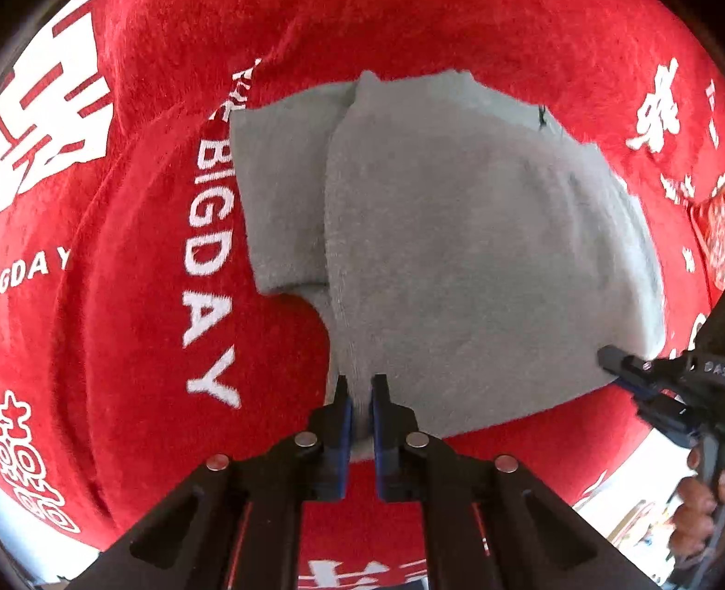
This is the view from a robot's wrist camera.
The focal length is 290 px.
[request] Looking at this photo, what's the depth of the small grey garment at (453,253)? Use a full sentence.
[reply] Measured from the camera, the small grey garment at (453,253) is 6.5 inches away.
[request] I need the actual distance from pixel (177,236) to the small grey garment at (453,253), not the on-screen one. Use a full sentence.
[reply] As the crow flies, pixel (177,236) to the small grey garment at (453,253) is 7.3 inches.
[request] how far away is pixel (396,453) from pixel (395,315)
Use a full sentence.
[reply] A string stretched from pixel (395,315) to pixel (396,453) would measure 3.4 inches.
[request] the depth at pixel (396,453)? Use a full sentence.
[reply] Pixel (396,453) has a depth from the camera of 2.9 inches.
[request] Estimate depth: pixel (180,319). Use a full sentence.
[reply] The camera sees pixel (180,319) at a depth of 6.1 inches.
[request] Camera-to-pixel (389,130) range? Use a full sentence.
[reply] From where the picture was taken, pixel (389,130) is about 7.4 inches away.
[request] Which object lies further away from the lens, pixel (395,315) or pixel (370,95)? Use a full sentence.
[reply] Between pixel (395,315) and pixel (370,95), the greater distance from the camera belongs to pixel (370,95).
